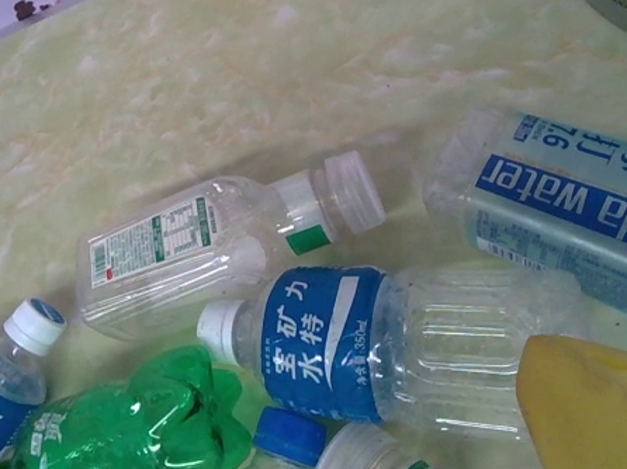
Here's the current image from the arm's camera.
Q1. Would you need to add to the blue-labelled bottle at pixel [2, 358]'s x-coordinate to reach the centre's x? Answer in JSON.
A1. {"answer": "yes"}

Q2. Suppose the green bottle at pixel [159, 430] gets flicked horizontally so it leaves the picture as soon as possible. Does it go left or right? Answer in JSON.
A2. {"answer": "left"}

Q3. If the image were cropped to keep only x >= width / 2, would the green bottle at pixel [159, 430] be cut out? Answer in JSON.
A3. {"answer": "yes"}

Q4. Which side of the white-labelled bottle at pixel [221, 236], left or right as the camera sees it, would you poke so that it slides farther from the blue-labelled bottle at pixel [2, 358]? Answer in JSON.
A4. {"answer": "left"}

